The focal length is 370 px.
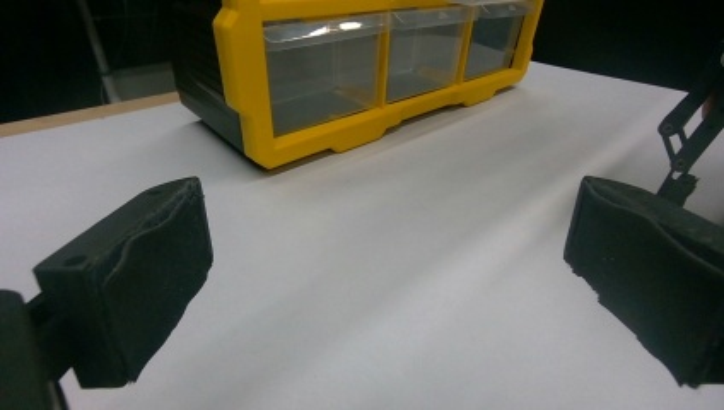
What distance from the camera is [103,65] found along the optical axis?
103.0 cm

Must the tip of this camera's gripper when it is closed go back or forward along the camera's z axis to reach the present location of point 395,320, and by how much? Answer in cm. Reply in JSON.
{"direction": "forward", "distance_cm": 7.0}

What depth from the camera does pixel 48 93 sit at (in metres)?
0.982

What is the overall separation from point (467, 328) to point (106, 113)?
15.79 inches

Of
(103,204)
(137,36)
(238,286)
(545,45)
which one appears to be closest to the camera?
(238,286)

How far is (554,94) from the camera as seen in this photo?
474 millimetres

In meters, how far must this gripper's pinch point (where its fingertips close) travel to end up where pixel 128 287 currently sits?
0.070

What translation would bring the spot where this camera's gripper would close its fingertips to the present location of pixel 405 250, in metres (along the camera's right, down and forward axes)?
(0.016, 0.025, 0.112)

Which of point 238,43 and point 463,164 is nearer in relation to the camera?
point 238,43

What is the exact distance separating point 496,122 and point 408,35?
0.137 m

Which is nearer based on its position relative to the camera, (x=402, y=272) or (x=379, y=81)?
(x=402, y=272)

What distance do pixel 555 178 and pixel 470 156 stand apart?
7.1 centimetres

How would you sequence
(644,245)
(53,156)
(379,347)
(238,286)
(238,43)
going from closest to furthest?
1. (644,245)
2. (379,347)
3. (238,286)
4. (238,43)
5. (53,156)

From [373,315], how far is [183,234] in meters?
0.124

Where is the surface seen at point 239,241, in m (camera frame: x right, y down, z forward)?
(-0.074, 0.022, 0.225)

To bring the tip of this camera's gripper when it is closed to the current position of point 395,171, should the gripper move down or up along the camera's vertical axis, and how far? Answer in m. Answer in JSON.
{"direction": "up", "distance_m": 0.029}

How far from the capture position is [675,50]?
27.57 inches

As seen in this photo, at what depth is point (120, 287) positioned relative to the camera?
0.203 ft

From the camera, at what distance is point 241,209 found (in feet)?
0.825

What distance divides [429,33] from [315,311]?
0.280m

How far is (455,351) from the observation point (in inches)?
6.65

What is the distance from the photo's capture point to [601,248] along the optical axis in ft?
0.248

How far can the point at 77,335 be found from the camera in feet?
0.196

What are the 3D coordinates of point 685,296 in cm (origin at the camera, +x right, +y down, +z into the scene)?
(5.3, 1.5, 6.0)

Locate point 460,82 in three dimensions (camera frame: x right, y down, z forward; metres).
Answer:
(0.107, -0.134, 0.405)

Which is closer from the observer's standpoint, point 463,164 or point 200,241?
point 200,241

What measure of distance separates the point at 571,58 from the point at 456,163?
698 millimetres
